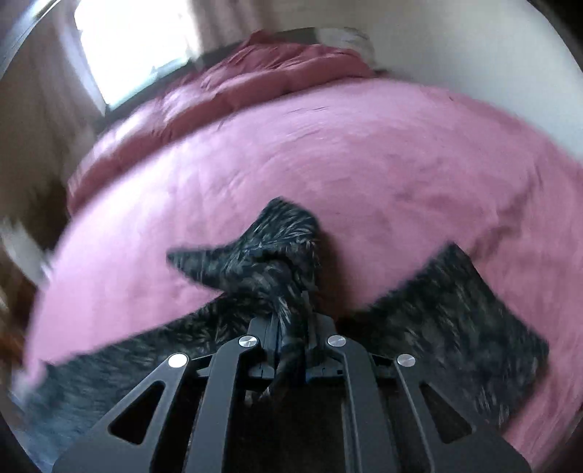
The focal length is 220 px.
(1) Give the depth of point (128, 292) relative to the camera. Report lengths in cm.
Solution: 23.3 cm.
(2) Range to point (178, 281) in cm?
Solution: 22.5 cm.
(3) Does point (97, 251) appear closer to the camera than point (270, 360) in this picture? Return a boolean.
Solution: False
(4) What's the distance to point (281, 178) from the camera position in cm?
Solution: 31.1 cm.
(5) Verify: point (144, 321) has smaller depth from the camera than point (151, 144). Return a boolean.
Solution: True
